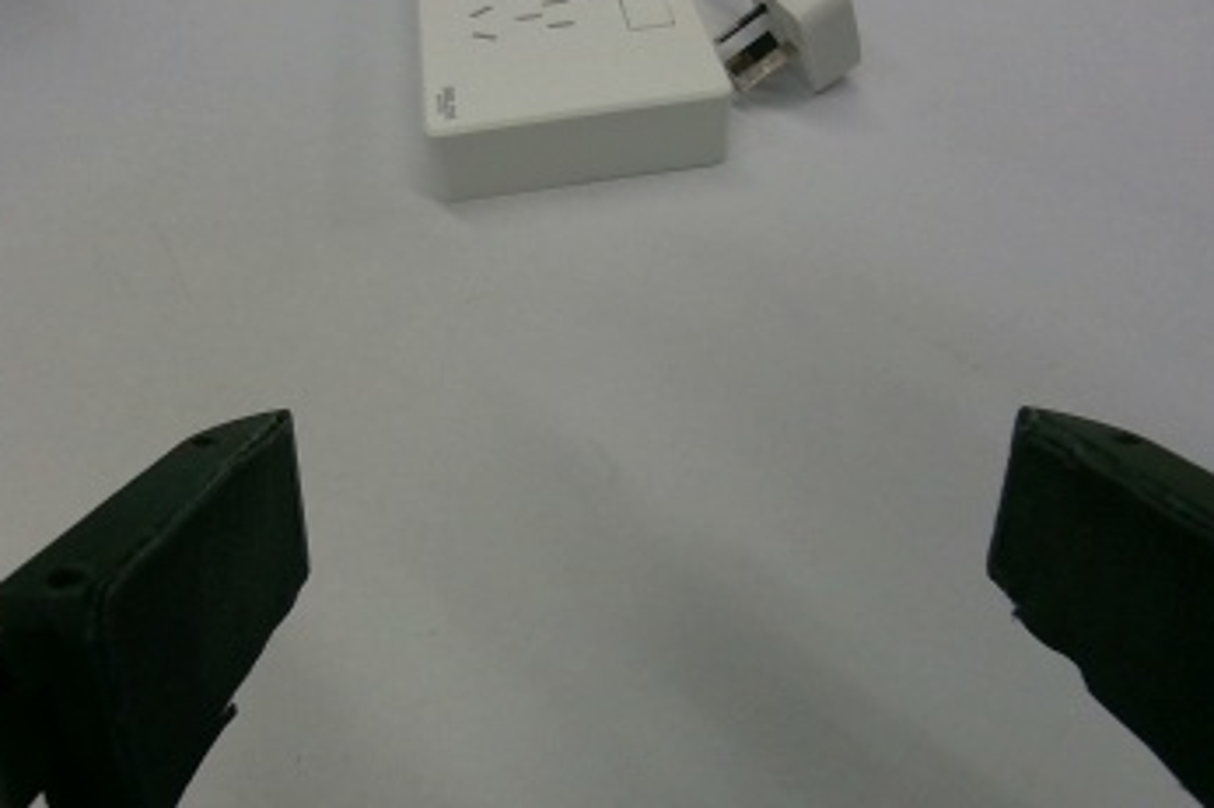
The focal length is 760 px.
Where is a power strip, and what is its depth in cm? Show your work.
Location: (572, 85)
Opposite edges: (421, 86), (725, 70)
Size in the image = √((725 - 421)² + (86 - 70)²) = 304 px
Physical size ≈ 8.6 cm
Depth = focal length × physical size / size in the image = 760 × 8.6 / 304 = 21.5 cm
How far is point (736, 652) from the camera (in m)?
0.151
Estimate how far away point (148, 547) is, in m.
0.065
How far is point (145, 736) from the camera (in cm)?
6.4
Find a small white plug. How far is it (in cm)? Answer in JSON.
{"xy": [795, 22], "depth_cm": 21.9}
